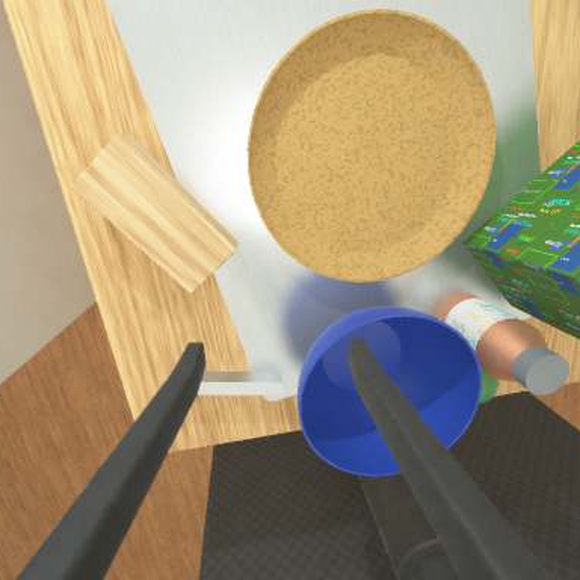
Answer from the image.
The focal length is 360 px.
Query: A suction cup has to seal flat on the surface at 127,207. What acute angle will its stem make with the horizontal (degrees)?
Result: 90°
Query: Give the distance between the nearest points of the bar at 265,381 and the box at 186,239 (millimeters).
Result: 84 mm
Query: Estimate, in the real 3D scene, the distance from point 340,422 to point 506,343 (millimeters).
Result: 145 mm
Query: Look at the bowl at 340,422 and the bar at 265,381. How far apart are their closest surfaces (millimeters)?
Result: 23 mm
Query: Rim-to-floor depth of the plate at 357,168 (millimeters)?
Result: 13 mm
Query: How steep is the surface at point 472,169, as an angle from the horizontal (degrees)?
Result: 30°
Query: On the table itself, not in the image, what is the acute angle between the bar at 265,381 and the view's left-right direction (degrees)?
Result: 4°
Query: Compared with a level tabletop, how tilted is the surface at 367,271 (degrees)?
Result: 36°
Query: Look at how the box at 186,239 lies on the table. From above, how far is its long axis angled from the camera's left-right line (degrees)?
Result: 47°
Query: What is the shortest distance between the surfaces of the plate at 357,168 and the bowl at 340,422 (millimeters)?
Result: 22 mm
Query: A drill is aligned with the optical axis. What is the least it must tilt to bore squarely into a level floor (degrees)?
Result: 19°
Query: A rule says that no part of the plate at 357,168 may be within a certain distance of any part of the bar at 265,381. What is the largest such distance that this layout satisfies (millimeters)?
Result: 101 mm
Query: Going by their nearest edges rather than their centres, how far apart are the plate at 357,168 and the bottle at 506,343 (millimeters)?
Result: 50 mm
